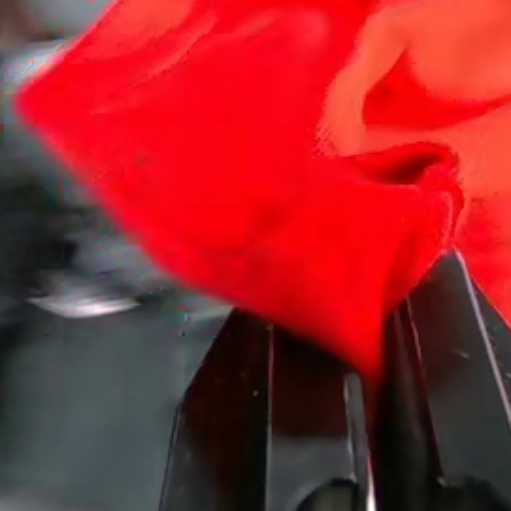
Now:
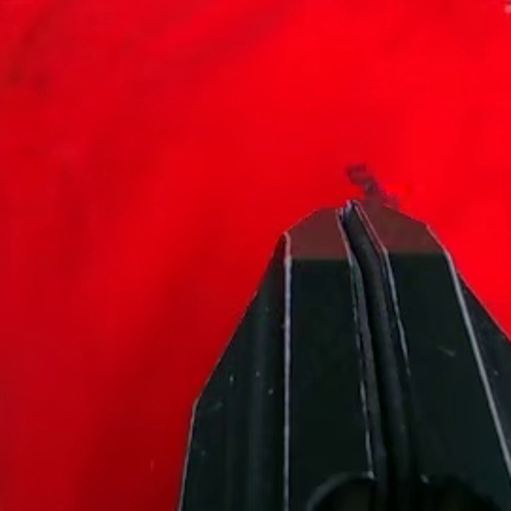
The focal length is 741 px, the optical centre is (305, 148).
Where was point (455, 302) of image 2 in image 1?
on the gripper
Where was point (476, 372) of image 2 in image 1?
on the gripper
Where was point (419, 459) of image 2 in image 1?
on the gripper
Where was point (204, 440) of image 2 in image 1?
on the gripper
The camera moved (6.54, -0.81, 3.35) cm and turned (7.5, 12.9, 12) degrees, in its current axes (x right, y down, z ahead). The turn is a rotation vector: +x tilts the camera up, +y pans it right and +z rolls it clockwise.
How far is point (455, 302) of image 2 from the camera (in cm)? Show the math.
Match in image 1: it moves with the camera, so can't triangulate
Depth by eye: about 7.1 cm
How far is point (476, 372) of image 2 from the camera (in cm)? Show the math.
Match in image 1: it moves with the camera, so can't triangulate
Depth by eye: about 6.5 cm
